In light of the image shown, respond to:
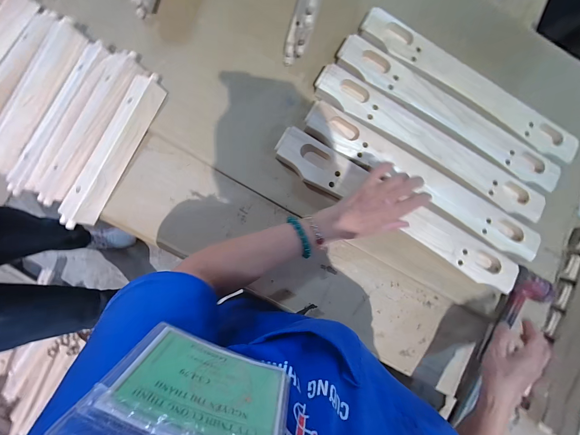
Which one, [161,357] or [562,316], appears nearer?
[161,357]

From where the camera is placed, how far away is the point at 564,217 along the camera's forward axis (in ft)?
1.82

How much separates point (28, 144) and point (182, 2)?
0.35m

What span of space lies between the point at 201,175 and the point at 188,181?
2.4 centimetres

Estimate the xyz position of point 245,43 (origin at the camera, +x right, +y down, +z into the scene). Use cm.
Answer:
(-8.3, -32.7, 46.6)

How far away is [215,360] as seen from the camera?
16.7 cm

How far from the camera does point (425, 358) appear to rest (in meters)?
0.44

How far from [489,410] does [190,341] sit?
1.382 feet

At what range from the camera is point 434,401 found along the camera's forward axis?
0.54 m

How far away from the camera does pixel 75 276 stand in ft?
3.51

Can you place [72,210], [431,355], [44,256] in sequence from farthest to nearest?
[44,256]
[431,355]
[72,210]

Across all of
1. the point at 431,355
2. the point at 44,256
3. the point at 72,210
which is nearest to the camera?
the point at 72,210

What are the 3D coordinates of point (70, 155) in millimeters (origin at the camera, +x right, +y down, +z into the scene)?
(-341, -96, 385)

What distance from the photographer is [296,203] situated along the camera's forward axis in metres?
0.43

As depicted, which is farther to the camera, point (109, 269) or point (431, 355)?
point (109, 269)

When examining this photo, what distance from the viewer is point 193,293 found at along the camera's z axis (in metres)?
0.23

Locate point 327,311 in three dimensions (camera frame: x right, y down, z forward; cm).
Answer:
(6.4, 16.1, 42.3)

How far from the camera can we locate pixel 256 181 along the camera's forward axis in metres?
0.43

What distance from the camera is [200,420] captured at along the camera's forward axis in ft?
0.42

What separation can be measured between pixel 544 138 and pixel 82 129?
824mm

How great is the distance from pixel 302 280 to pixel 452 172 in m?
0.34

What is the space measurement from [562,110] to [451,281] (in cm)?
55.5

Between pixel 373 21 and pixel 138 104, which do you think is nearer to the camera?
pixel 138 104
